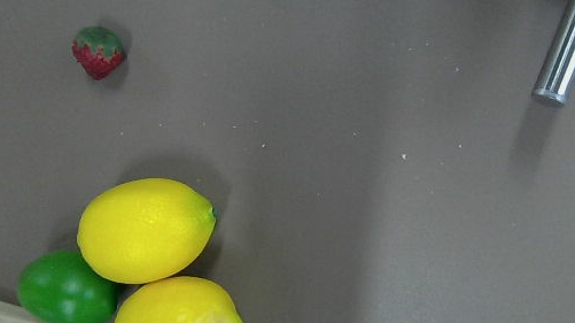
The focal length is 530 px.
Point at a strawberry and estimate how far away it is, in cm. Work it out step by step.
Location: (96, 45)
Edges: (82, 64), (113, 33)
Size in pixels = √((113 - 82)² + (64 - 33)²) = 44 px
True size ≈ 2.9 cm
Distance from the camera = focal length · true size / size in pixels = 530 · 2.9 / 44 = 34.9 cm
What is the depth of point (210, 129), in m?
0.37
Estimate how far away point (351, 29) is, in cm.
35.5
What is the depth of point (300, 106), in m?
0.36
